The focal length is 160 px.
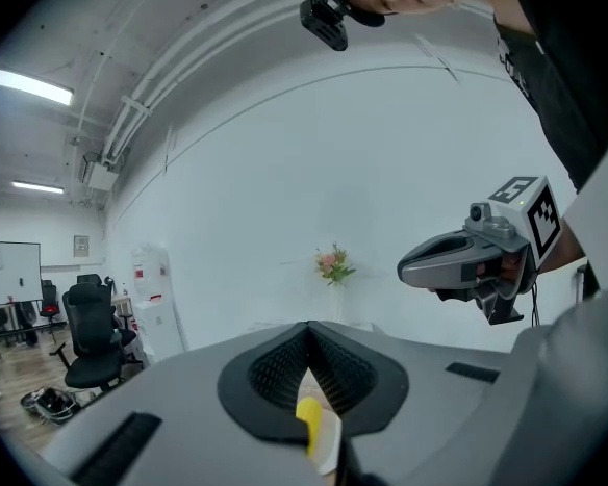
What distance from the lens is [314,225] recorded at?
0.712m

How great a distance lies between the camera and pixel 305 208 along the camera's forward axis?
2.382ft

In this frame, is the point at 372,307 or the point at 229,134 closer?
the point at 372,307

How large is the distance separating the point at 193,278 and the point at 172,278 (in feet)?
1.098

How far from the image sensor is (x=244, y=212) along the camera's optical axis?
0.838m

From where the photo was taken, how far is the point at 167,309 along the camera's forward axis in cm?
108.6

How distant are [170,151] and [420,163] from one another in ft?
6.335

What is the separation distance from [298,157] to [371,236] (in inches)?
20.34

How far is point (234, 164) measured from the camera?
859mm

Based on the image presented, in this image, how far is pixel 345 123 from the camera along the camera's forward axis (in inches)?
26.33

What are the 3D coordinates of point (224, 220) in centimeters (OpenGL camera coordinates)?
(-47.9, 14.0, -88.8)

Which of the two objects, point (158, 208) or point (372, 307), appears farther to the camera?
point (158, 208)

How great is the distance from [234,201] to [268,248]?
35.4 centimetres

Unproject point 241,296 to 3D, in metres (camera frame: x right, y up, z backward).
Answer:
(-0.367, -0.309, -0.854)

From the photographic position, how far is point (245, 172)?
83.4 centimetres

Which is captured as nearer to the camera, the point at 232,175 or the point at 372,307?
the point at 372,307

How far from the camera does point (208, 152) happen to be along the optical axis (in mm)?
935
